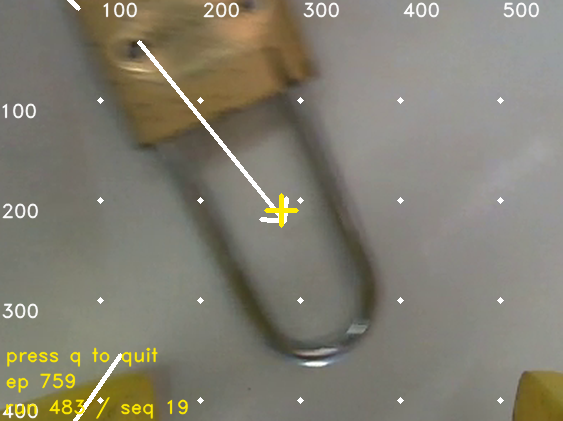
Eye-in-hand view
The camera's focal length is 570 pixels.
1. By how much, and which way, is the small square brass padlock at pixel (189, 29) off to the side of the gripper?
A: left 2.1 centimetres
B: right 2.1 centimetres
A: left 2.1 centimetres
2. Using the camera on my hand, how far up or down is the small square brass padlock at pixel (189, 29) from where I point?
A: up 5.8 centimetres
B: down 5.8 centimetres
A: up 5.8 centimetres
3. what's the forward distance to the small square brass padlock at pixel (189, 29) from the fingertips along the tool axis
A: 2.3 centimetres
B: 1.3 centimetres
B: 1.3 centimetres
